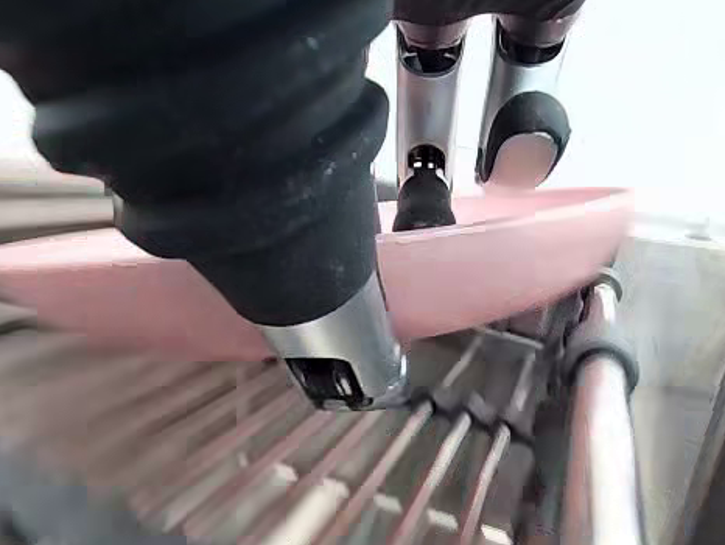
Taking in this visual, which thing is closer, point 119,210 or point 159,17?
point 159,17

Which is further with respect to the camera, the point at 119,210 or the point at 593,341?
the point at 593,341

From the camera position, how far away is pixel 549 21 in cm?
11.1

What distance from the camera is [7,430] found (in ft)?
0.576

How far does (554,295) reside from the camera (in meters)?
0.107

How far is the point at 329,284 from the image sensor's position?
65mm

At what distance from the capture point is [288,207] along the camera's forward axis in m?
0.055

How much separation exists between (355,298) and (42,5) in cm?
4.6

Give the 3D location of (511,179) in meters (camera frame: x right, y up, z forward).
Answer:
(0.047, 0.029, 0.150)

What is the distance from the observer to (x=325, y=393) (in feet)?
0.296

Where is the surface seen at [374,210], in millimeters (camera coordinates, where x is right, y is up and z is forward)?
(2, 8, 67)

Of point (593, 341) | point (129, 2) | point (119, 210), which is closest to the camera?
point (129, 2)

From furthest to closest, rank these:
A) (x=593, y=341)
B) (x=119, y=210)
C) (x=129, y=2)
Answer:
(x=593, y=341) → (x=119, y=210) → (x=129, y=2)

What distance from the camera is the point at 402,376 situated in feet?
0.321

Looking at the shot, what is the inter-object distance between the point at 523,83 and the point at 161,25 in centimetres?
11.3

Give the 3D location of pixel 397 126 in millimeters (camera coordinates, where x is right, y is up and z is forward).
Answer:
(12, 47, 159)

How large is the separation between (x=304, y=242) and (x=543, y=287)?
65mm

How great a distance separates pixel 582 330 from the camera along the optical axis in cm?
10.7

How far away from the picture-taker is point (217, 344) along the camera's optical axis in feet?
0.358

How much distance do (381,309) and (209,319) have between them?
0.045 meters

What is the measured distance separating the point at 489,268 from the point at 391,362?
1.17 inches
